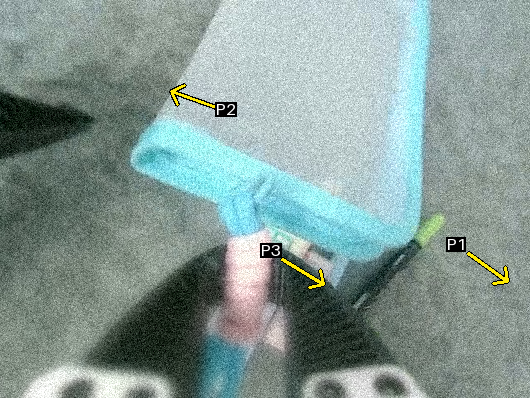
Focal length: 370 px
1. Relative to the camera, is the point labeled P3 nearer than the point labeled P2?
Yep
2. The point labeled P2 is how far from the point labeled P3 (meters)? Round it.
0.17 m
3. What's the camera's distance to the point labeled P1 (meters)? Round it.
0.27 m
